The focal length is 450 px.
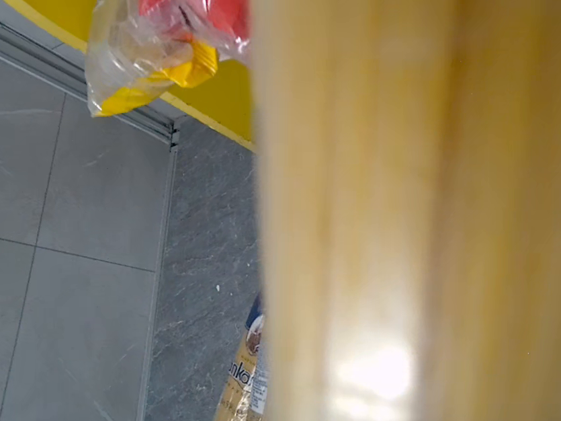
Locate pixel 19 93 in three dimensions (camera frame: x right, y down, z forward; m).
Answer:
(-0.408, -0.177, 0.852)

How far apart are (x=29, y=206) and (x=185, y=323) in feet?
0.987

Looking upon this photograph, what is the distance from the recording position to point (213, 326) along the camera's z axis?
77.2cm

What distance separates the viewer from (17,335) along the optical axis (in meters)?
0.790

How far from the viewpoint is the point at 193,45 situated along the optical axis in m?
0.220

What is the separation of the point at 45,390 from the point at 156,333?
0.173 metres

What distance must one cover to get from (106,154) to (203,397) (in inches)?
18.56

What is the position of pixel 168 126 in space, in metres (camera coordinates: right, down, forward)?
(-0.219, -0.164, 1.029)

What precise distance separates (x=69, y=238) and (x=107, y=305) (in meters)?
0.129

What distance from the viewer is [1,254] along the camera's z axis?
79.5 centimetres

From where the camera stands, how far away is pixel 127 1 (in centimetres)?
21.2

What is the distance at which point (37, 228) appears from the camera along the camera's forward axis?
838 mm

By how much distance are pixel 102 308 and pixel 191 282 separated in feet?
0.587

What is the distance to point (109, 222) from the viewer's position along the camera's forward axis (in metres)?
0.929

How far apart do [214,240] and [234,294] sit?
0.357 feet

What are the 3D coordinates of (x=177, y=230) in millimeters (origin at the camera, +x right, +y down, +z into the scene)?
(-178, 37, 896)

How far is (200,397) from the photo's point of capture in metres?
0.747

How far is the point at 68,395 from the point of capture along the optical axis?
828mm
